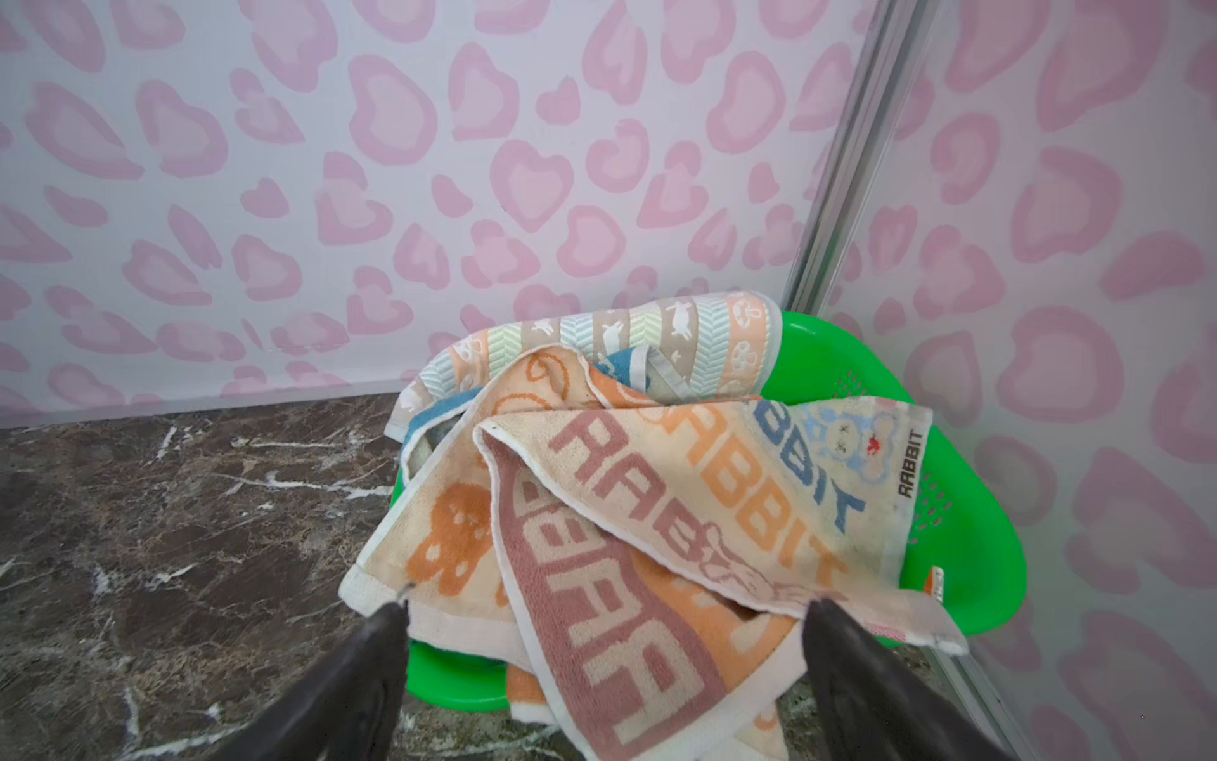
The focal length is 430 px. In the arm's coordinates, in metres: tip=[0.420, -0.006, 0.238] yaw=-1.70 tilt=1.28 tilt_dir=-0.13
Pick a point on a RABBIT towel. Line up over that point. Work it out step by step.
RABBIT towel: at (658, 527)
Spot straight below the gripper: (603, 734)
Gap right in the image: about 0.034 m
Gap up in the image: about 0.097 m
Image right, in the arm's axes = (cos(yaw), sin(yaw)) = (cos(-1.70), sin(-1.70)) = (-0.129, -0.992)
Image up, in the arm's axes = (-sin(yaw), cos(yaw)) = (0.992, -0.129)
Move = gap right * image right + gap up * image up = 0.034 * (-0.129, -0.992) + 0.097 * (0.992, -0.129) = (0.092, -0.046) m
Target = tip + move = (0.420, -0.006) + (0.092, -0.046) = (0.512, -0.052) m
Distance to move = sqrt(0.092^2 + (-0.046)^2) = 0.103 m
Lined up already (within 0.02 m)? 0.103 >= 0.02, so no
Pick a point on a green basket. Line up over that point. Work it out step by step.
Green basket: at (975, 527)
Spot straight below the gripper: (603, 734)
Gap right in the image: about 0.229 m
Gap up in the image: about 0.096 m
Image right, in the arm's axes = (cos(yaw), sin(yaw)) = (cos(-1.70), sin(-1.70)) = (-0.129, -0.992)
Image up, in the arm's axes = (-sin(yaw), cos(yaw)) = (0.992, -0.129)
Move = gap right * image right + gap up * image up = 0.229 * (-0.129, -0.992) + 0.096 * (0.992, -0.129) = (0.066, -0.240) m
Target = tip + move = (0.420, -0.006) + (0.066, -0.240) = (0.486, -0.246) m
Distance to move = sqrt(0.066^2 + (-0.240)^2) = 0.249 m
Lined up already (within 0.02 m)? 0.249 >= 0.02, so no
